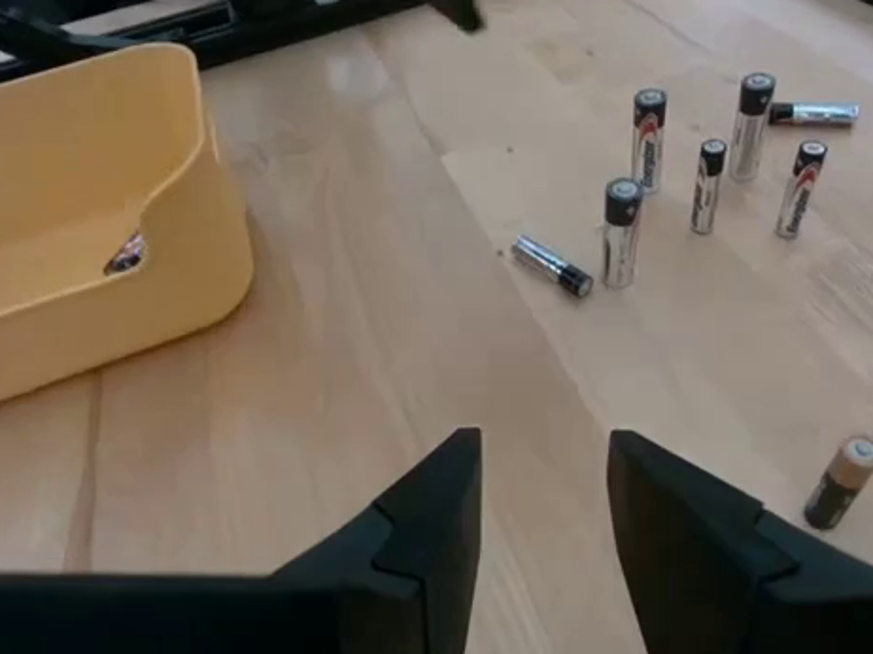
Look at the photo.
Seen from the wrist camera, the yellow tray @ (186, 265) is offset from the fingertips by 13.5 cm to the left.
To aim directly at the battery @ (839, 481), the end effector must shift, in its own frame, down.
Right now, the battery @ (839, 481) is 10.7 cm from the gripper tips.
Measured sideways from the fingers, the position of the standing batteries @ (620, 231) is 4.0 cm to the right.
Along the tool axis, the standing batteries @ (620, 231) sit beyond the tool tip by 14.4 cm.
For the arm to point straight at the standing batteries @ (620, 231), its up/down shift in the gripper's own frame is 1.1 cm up.
